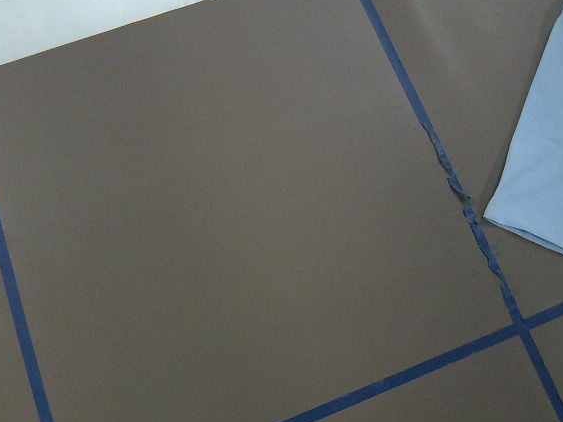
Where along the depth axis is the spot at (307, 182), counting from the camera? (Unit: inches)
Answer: ~17.0 inches.
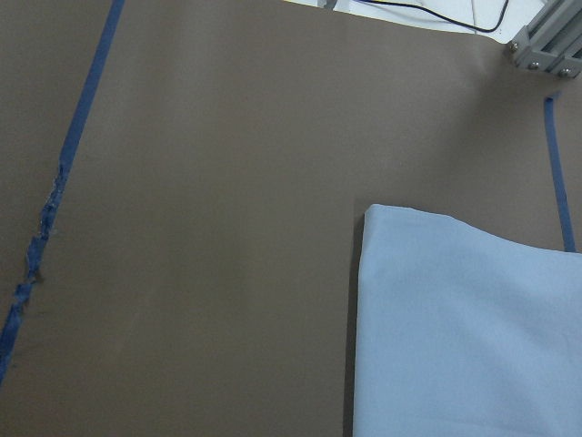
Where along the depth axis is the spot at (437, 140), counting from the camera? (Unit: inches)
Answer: ~14.3 inches.
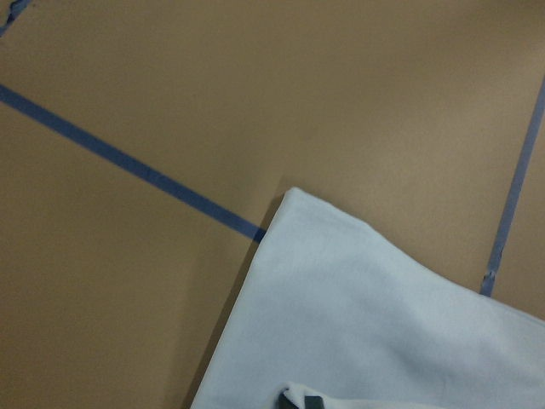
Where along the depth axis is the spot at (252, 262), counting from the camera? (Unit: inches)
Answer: ~10.4 inches.
